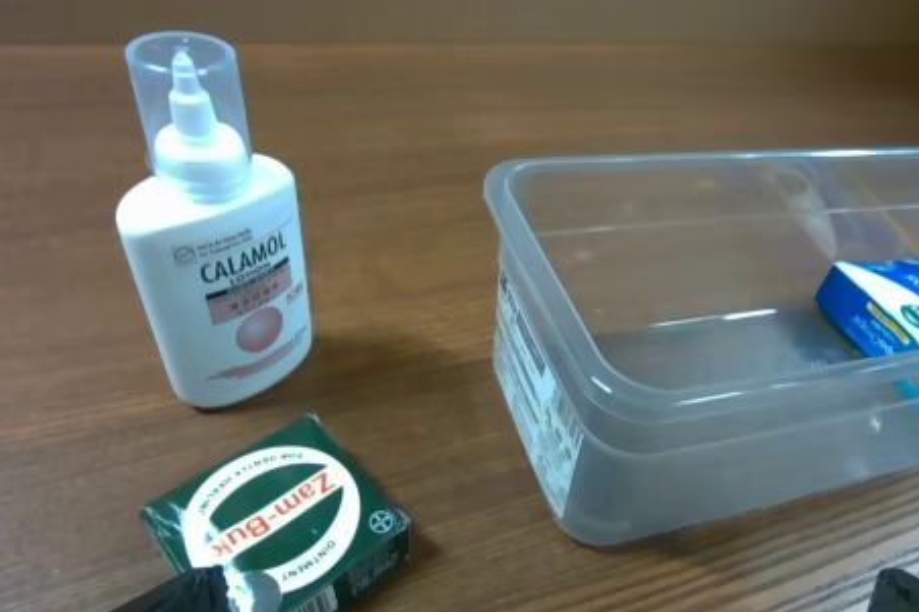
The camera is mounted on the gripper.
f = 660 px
[request] gripper close to the green pack located at (281, 517): should it move right or left to line up?
(a) left (b) right
[reply] (a)
[request] So in this shot, is the green pack located at (281, 517) right or left of the container located at (702, 405)?
(a) right (b) left
[reply] (b)
[request] Find the container located at (702, 405) in the image. Is the white bottle located at (210, 232) to the right or left of it?
(a) left (b) right
[reply] (a)
[request] Image question: is the green pack located at (281, 517) up or down from the container located at (702, 405)?
(a) up (b) down
[reply] (b)
